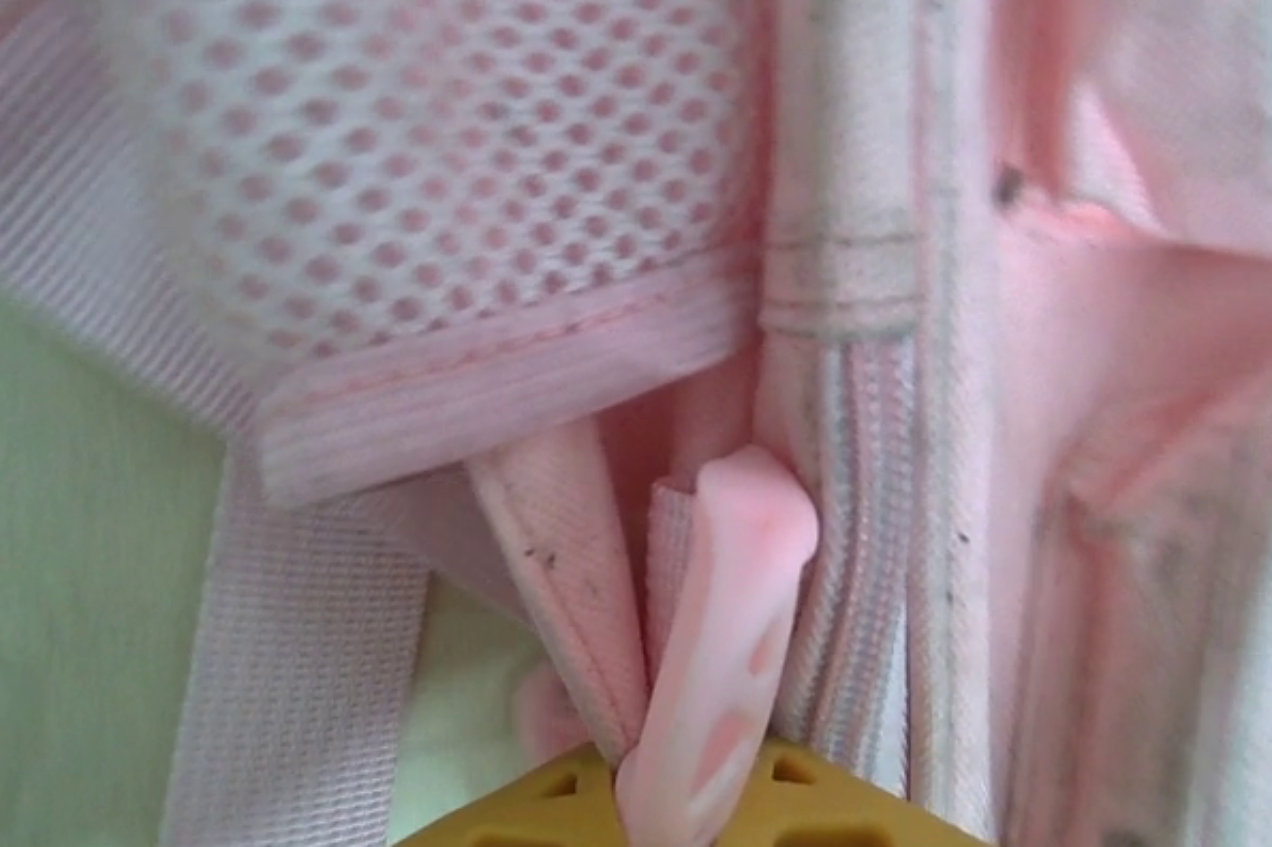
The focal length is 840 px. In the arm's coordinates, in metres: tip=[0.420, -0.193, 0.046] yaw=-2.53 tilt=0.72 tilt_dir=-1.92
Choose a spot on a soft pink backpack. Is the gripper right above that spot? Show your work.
Soft pink backpack: at (488, 249)
Going straight down, the gripper lands at: (602, 746)
Offset right in the image ≈ -0.024 m
Offset up in the image ≈ 0.056 m
Image right, in the arm's axes = (cos(yaw), sin(yaw)) = (cos(-2.53), sin(-2.53)) = (-0.819, -0.574)
Image up, in the arm's axes = (-sin(yaw), cos(yaw)) = (0.574, -0.819)
Move = offset right * image right + offset up * image up = -0.024 * (-0.819, -0.574) + 0.056 * (0.574, -0.819) = (0.052, -0.032) m
Goal = tip + move = (0.420, -0.193) + (0.052, -0.032) = (0.472, -0.225) m
Distance to move = sqrt(0.052^2 + (-0.032)^2) = 0.061 m
Lined up (within 0.02 m)? 0.061 >= 0.02, so no
